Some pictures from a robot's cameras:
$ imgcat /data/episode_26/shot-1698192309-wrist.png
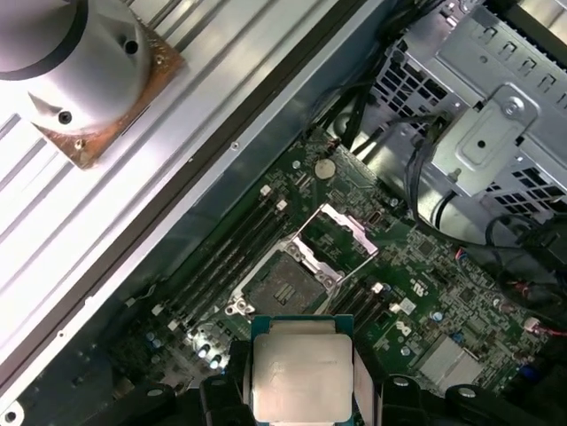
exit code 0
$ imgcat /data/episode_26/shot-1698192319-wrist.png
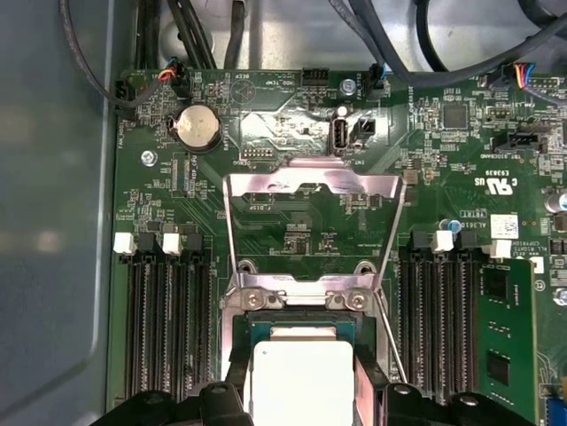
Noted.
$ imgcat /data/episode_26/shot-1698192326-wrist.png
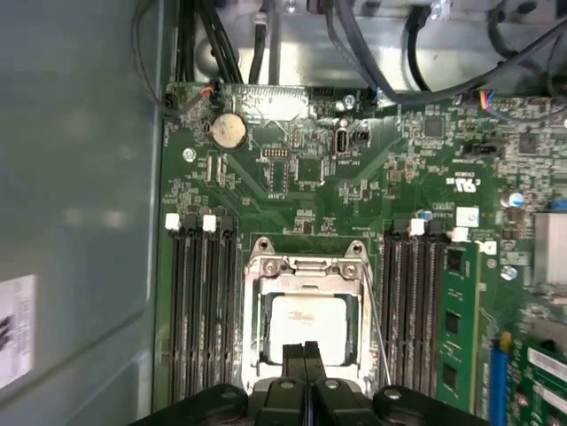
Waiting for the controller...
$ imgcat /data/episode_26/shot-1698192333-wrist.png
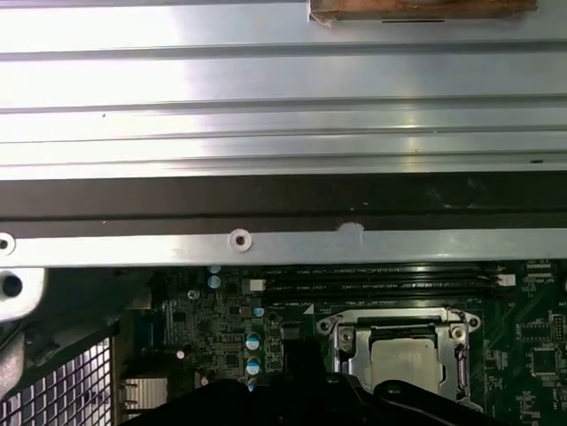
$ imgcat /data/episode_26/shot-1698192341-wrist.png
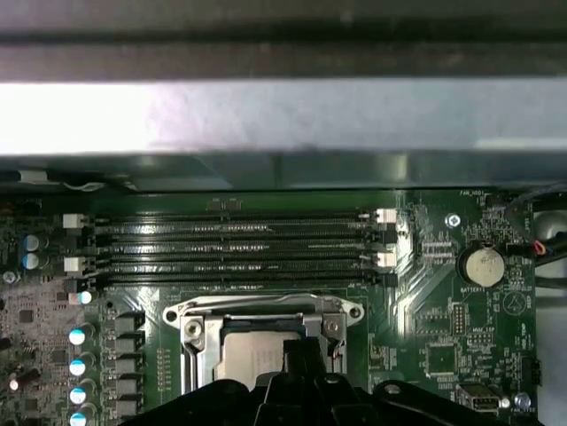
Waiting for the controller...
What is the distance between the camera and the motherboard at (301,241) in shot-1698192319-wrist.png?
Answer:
approximately 16.4 cm
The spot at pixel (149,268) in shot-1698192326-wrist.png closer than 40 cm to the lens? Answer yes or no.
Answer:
yes
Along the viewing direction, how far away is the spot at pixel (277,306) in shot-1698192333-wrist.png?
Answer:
approximately 22.0 cm
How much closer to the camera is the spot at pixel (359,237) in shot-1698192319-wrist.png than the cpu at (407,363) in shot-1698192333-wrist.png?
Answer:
4.7 cm
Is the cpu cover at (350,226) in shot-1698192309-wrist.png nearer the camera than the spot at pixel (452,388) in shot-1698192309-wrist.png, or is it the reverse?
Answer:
the spot at pixel (452,388) in shot-1698192309-wrist.png
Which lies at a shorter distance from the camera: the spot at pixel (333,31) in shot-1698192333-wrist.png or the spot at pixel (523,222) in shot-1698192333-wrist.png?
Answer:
the spot at pixel (523,222) in shot-1698192333-wrist.png
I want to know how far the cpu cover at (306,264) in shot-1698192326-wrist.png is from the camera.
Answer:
approximately 20.4 cm
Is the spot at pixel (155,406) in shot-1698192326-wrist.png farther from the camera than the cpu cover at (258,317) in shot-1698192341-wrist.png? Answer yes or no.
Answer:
yes
